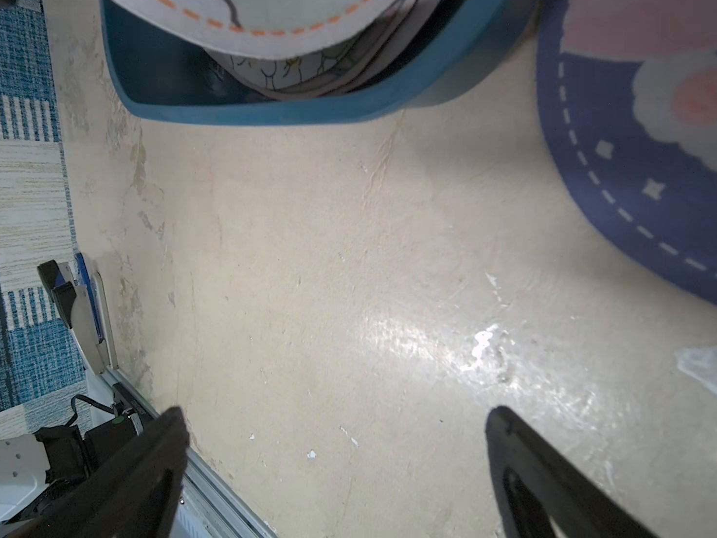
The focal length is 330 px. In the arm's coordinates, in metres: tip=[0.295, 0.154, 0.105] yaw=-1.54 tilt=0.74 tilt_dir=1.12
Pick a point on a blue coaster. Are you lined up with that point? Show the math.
Blue coaster: pixel (685, 181)
Where the gripper would land if lowered straight down: (456, 329)
Gap right in the picture ~ 0.074 m
Gap up in the picture ~ 0.069 m
Picture right, in the arm's axes = (cos(yaw), sin(yaw)) = (cos(-1.54), sin(-1.54)) = (0.031, -1.000)
Picture up, in the arm's axes = (-sin(yaw), cos(yaw)) = (1.000, 0.031)
Move = gap right * picture right + gap up * picture up = 0.074 * (0.031, -1.000) + 0.069 * (1.000, 0.031) = (0.071, -0.072) m
Target = tip + move = (0.295, 0.154) + (0.071, -0.072) = (0.366, 0.082) m
Length of the move = sqrt(0.071**2 + (-0.072)**2) = 0.101 m
Lined up (within 0.02 m)? 0.101 >= 0.02, so no
